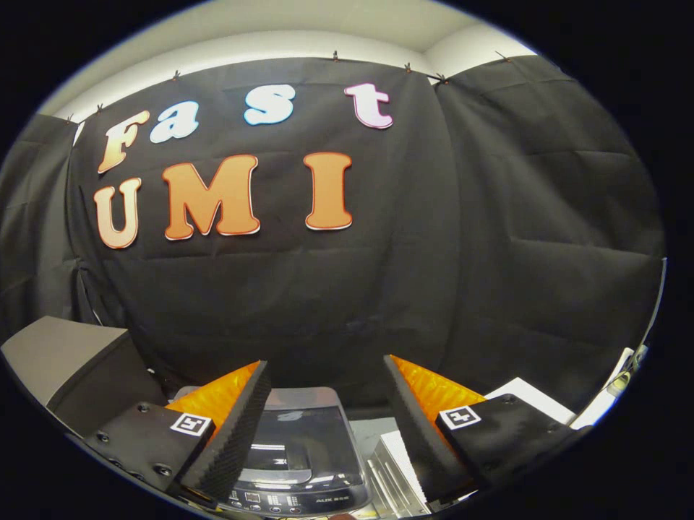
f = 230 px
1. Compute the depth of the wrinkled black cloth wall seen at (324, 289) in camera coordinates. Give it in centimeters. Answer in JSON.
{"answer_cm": 91.9}
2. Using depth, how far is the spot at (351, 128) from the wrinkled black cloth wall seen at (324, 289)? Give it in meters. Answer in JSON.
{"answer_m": 0.774}
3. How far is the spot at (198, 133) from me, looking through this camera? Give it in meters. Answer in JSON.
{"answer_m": 0.651}
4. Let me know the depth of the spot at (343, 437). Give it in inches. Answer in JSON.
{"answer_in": 13.4}
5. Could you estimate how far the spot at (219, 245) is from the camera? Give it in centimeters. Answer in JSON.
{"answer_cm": 77.7}
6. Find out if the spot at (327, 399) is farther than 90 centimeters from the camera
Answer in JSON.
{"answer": false}
